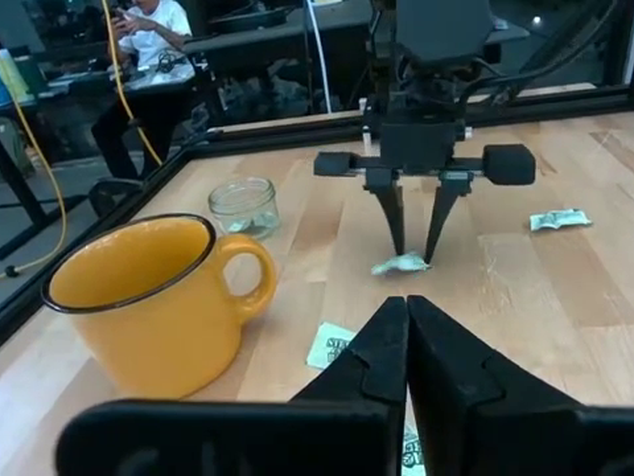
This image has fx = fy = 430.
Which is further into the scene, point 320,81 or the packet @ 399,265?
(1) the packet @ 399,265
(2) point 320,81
(2)
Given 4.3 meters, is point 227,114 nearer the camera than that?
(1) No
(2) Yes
(2)
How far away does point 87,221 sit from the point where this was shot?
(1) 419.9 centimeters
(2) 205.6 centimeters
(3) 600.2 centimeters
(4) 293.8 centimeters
(4)
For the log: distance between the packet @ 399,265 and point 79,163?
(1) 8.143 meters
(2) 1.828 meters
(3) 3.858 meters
(3)
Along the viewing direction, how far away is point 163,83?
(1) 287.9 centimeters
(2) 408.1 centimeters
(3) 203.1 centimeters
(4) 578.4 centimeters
(3)
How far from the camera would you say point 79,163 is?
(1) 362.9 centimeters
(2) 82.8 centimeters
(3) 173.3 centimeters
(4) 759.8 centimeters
(1)
